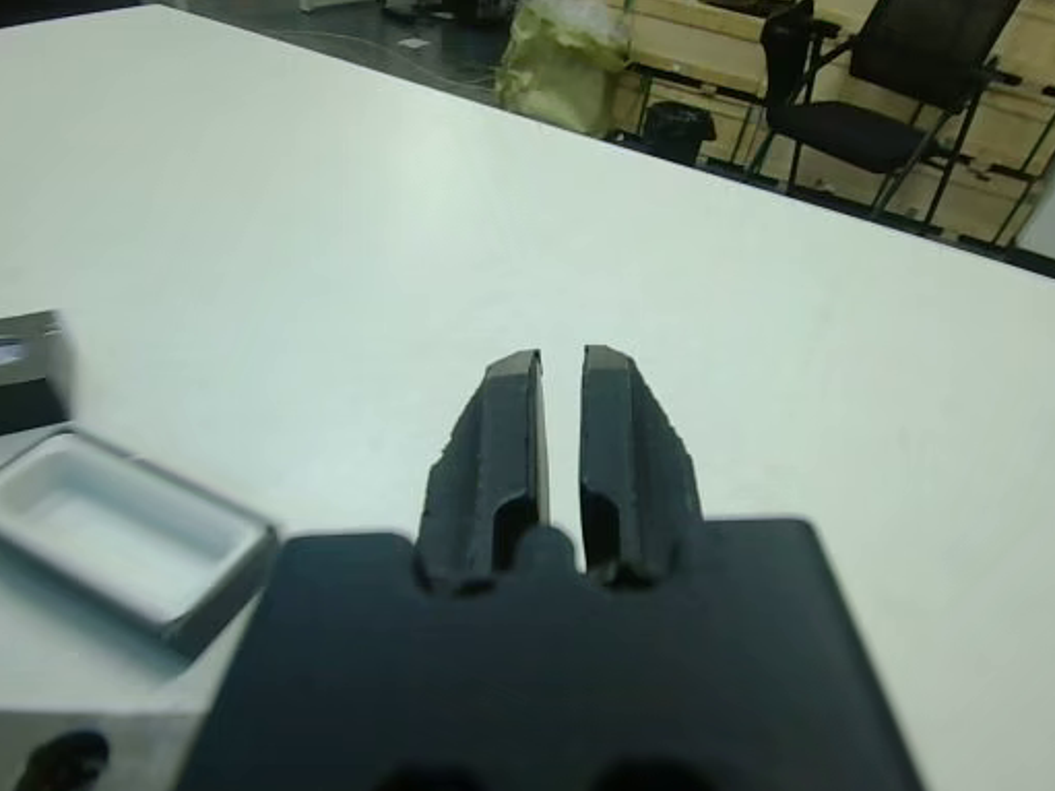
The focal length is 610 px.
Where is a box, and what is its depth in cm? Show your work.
Location: (110, 533)
Edges: (81, 583), (154, 465)
Size in the image = sqrt((154 - 81)**2 + (583 - 465)**2) = 139 px
Actual size ~ 4.9 cm
Distance from the camera = focal length * actual size / size in the image = 610 * 4.9 / 139 = 21.5 cm
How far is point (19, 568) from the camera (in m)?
0.219
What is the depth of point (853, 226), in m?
0.562
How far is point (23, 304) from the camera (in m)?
0.328
